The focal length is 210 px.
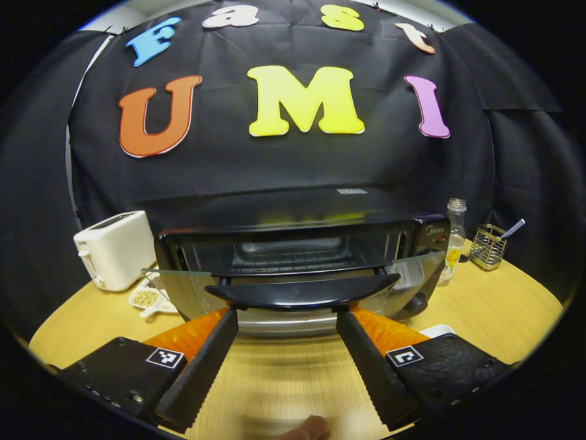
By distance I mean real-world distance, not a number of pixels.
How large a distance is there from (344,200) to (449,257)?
0.751ft

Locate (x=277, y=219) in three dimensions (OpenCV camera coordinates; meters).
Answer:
(-0.016, -0.001, 0.206)

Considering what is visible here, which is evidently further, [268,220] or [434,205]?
[434,205]

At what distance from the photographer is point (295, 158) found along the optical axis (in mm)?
524

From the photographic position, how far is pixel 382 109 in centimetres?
50.5

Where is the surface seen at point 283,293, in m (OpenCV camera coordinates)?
(-0.005, 0.048, 0.113)

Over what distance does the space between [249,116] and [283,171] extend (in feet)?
0.66

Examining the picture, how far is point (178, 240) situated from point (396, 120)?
65.5cm

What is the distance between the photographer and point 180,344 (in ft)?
0.25

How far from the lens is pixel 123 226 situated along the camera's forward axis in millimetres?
345

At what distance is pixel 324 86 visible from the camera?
48.5 centimetres

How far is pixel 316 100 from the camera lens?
19.43 inches

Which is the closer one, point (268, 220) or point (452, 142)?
point (268, 220)

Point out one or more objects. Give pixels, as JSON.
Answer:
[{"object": "table", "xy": [480, 308]}]

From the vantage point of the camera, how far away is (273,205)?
0.891 ft

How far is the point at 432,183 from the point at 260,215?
622 millimetres

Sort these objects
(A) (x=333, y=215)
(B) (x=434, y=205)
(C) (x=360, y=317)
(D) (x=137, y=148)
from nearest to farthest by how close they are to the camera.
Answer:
(C) (x=360, y=317) → (A) (x=333, y=215) → (D) (x=137, y=148) → (B) (x=434, y=205)

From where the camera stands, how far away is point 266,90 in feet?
1.56
